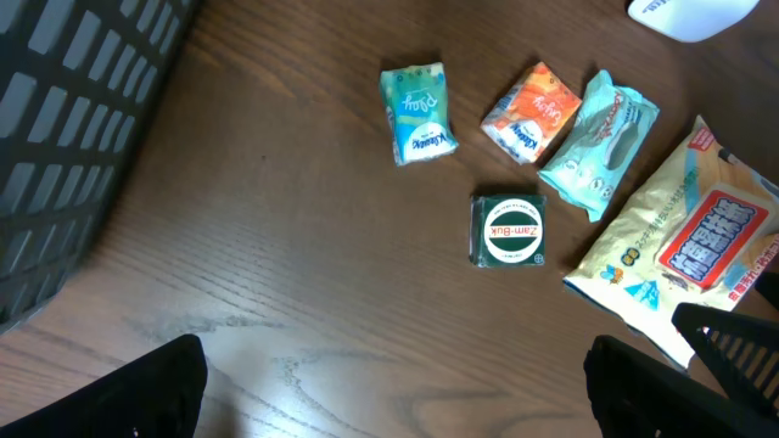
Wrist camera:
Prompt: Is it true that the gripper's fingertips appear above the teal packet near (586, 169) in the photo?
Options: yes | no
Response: no

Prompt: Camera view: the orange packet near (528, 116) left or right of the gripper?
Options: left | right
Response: right

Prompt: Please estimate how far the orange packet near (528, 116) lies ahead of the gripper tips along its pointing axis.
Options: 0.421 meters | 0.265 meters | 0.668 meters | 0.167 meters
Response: 0.265 meters

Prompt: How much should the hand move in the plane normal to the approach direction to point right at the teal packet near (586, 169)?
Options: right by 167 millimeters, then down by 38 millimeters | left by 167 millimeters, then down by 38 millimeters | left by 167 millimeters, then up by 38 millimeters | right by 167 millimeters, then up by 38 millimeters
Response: right by 167 millimeters, then down by 38 millimeters

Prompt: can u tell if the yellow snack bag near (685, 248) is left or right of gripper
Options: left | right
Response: right

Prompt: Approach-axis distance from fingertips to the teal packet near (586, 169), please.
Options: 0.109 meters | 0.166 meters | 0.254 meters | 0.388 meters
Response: 0.254 meters

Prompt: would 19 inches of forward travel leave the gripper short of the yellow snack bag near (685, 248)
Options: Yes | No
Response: No

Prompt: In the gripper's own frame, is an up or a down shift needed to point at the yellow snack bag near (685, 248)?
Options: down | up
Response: down

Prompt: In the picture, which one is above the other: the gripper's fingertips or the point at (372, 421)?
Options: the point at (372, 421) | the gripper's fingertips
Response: the gripper's fingertips

